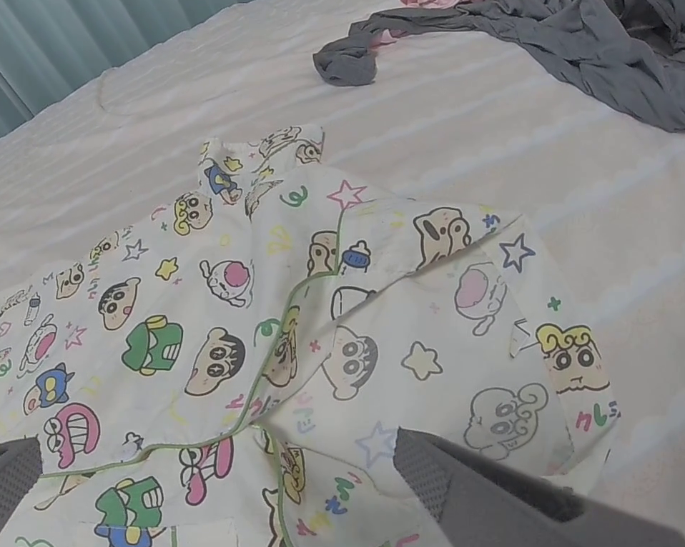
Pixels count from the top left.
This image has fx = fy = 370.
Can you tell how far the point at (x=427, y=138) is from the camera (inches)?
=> 13.7
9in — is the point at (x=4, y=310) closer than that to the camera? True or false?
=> false
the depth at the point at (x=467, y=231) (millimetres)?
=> 251
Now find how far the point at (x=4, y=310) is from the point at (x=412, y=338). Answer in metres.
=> 0.429
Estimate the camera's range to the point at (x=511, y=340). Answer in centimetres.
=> 21.4
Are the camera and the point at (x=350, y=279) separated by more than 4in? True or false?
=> true
